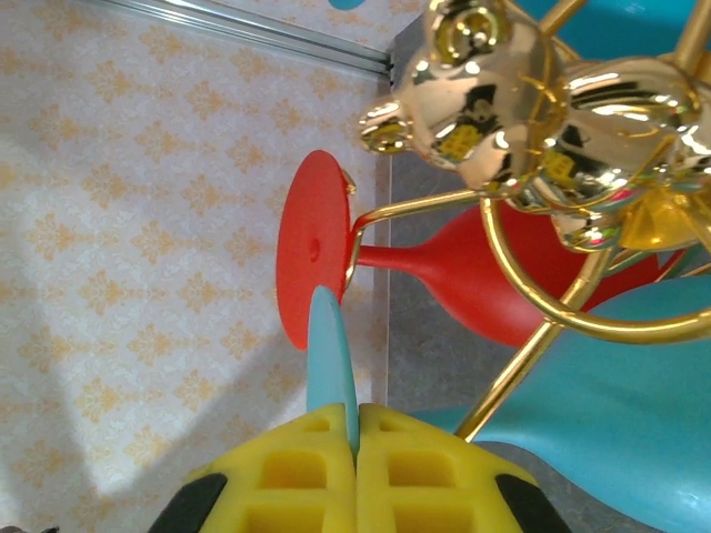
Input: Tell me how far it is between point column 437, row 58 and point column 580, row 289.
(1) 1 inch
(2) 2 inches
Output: (2) 2 inches
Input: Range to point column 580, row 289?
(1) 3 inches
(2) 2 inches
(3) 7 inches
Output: (1) 3 inches
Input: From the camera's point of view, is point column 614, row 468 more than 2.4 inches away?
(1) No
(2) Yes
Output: (2) Yes
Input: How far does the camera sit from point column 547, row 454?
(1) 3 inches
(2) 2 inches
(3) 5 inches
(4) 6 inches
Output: (3) 5 inches
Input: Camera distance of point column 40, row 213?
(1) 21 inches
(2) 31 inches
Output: (1) 21 inches
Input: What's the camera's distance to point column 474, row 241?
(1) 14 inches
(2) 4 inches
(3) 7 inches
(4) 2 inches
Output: (3) 7 inches
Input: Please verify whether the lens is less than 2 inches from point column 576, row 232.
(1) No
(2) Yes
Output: (1) No
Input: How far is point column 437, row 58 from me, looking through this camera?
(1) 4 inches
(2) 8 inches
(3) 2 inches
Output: (3) 2 inches
